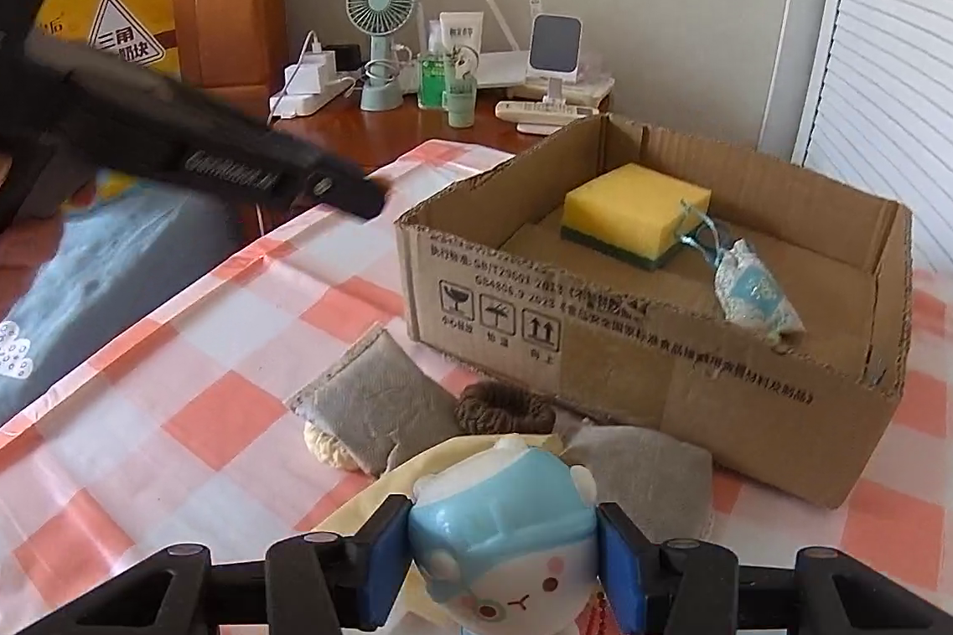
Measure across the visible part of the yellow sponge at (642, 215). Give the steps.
Actual span ≈ 7.8 cm
Edge pixels: (574, 189), (688, 233)
Span in pixels = sqrt((688 - 574)^2 + (233 - 189)^2) = 122 px
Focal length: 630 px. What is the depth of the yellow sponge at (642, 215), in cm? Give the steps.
Distance from the camera = focal length * actual span / span in pixels = 630 * 7.8 / 122 = 40.3 cm
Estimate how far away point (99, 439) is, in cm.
29.1
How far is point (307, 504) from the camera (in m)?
0.269
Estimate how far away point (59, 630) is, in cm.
6.1
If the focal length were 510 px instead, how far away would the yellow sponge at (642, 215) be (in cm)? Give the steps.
Distance from the camera = focal length * actual span / span in pixels = 510 * 7.8 / 122 = 32.6 cm
